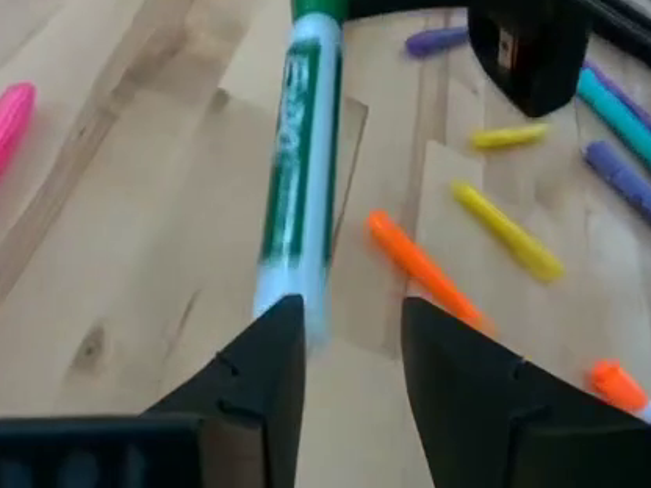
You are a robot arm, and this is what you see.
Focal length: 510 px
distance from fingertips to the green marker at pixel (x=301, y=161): 4.4 centimetres
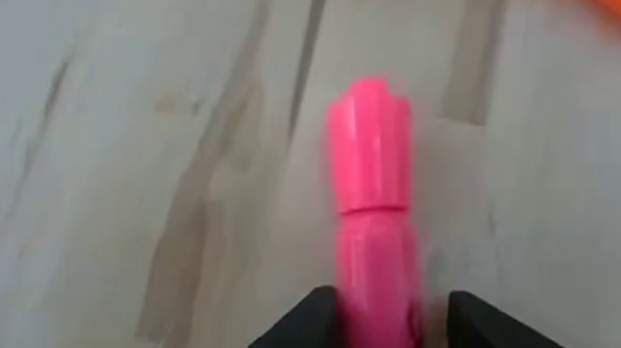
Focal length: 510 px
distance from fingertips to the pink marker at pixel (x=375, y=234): 1.9 centimetres
